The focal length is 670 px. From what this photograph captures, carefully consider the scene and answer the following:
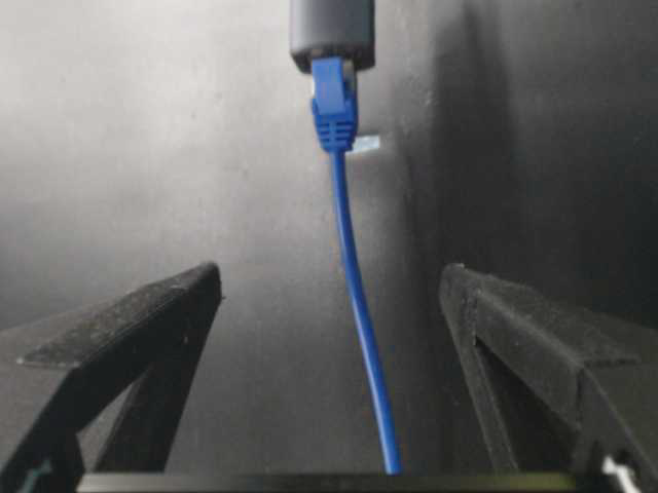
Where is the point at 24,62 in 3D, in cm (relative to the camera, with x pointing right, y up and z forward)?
(-10.9, 7.0, 24.1)

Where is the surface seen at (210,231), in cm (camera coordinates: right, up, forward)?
(-3.6, 0.8, 21.1)

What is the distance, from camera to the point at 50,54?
0.786 feet

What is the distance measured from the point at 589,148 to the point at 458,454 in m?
0.09

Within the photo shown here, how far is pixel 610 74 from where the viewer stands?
19.6 cm

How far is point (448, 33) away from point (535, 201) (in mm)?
62

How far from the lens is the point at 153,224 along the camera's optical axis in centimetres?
21.5

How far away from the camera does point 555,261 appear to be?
0.606 ft

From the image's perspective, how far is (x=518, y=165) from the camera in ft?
0.64

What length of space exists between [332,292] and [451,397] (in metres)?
0.05

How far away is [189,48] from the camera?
22.9cm

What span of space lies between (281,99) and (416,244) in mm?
67

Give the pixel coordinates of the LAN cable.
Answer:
(355, 289)

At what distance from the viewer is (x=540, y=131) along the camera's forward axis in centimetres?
19.6

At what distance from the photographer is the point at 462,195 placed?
0.20 m
